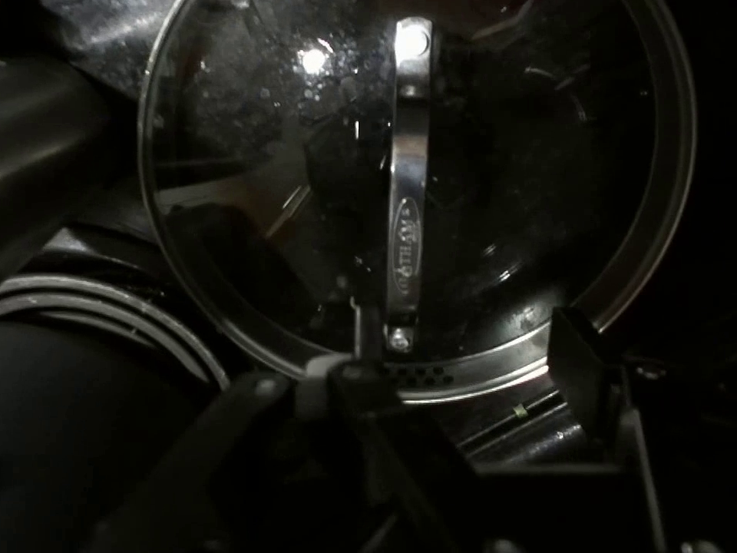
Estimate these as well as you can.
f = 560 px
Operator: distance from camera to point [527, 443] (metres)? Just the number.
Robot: 0.326
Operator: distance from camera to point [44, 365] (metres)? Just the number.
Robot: 0.263
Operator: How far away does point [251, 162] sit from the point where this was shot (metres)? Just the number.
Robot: 0.257
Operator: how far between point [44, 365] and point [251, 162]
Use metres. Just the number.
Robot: 0.137
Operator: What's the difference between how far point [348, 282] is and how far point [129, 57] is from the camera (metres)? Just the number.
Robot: 0.049
